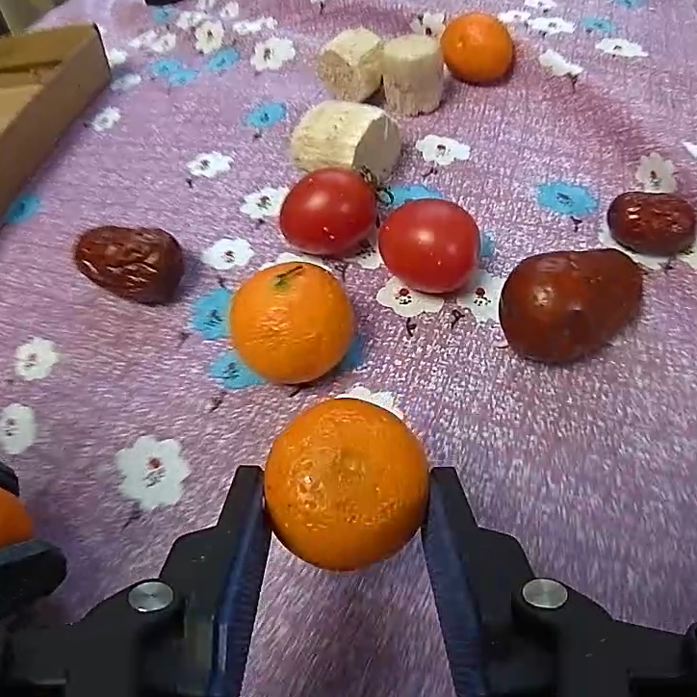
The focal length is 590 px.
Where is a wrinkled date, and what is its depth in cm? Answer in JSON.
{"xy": [136, 265], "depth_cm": 19.0}
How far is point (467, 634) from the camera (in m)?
0.08
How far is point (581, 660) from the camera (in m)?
0.06
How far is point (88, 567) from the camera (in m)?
0.15
